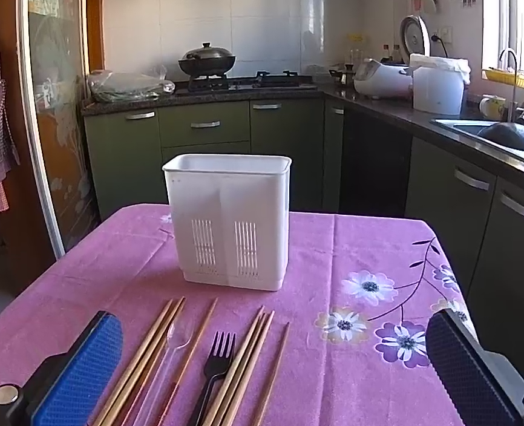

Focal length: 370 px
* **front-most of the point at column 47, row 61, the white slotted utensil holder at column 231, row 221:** the white slotted utensil holder at column 231, row 221
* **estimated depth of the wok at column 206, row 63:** 1.87 m
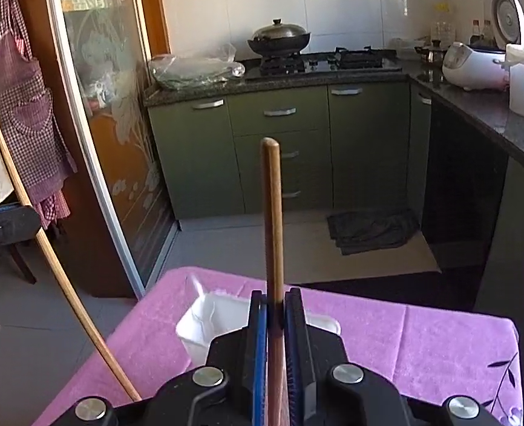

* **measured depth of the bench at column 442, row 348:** 0.43 m
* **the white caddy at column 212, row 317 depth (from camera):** 0.37 m
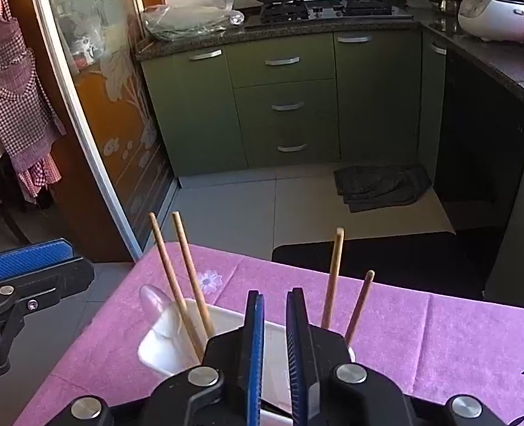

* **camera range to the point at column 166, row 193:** 1.89 m
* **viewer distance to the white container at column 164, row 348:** 0.25 m
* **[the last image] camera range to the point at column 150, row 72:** 1.57 m
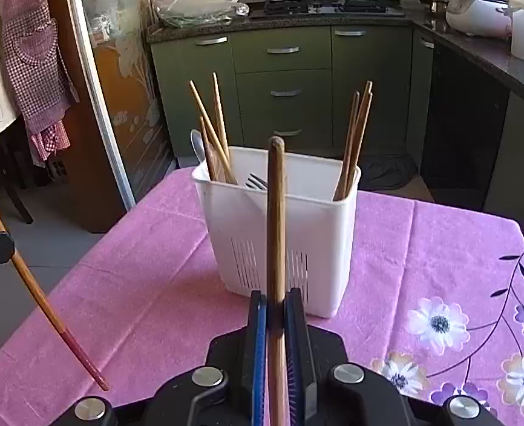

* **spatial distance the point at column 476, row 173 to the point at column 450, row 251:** 0.83 m
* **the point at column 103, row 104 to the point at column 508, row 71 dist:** 1.34 m
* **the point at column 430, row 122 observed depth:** 1.48 m
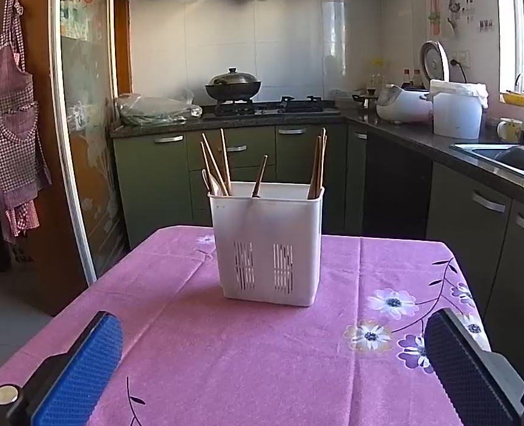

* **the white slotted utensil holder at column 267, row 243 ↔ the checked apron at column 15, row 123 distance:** 1.25 m
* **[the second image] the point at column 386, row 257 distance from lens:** 1.70 m
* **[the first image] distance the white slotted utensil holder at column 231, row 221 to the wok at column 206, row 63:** 1.68 m
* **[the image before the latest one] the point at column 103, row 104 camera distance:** 1.25 m
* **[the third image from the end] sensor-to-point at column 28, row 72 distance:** 1.00 m
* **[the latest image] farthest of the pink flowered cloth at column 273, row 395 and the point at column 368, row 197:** the point at column 368, row 197
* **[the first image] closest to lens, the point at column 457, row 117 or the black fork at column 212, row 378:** the black fork at column 212, row 378
